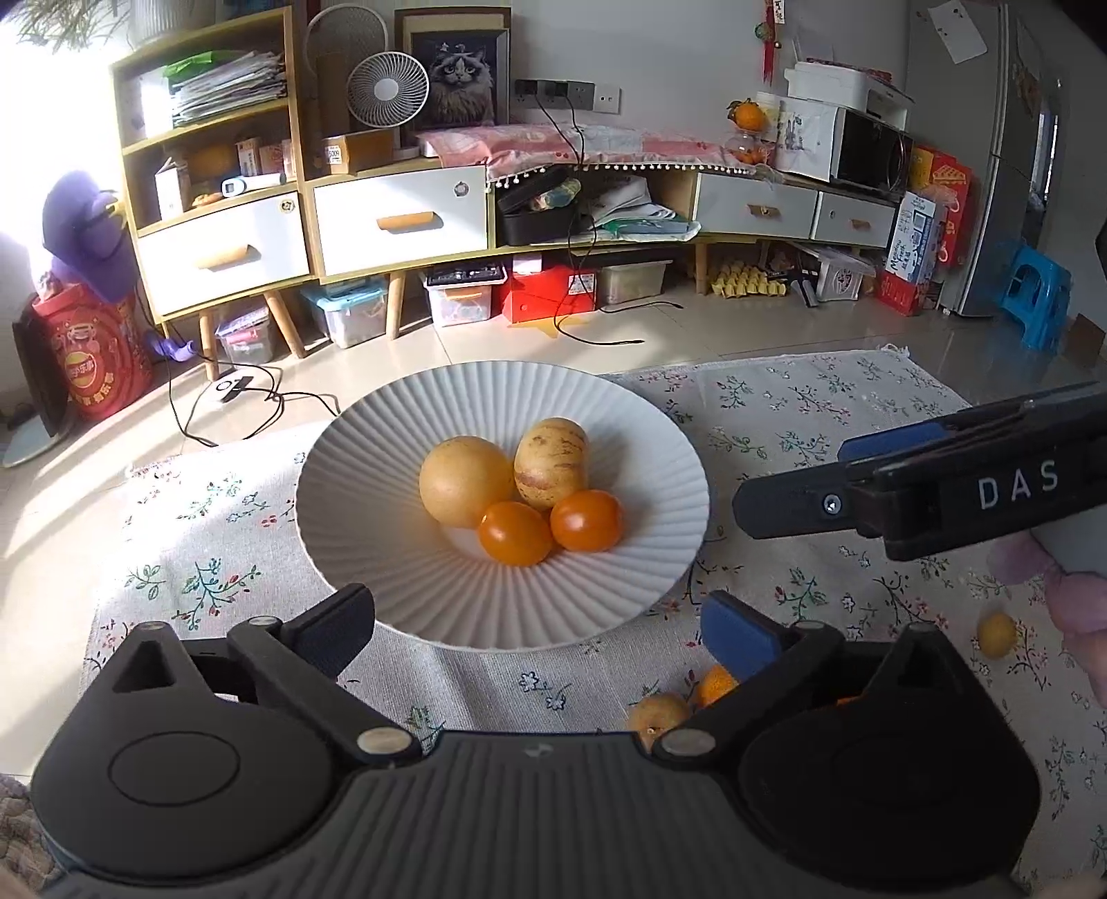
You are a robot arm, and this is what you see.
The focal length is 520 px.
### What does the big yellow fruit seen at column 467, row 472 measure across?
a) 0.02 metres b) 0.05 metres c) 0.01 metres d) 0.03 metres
b

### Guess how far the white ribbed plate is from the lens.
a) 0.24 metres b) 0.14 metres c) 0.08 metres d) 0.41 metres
a

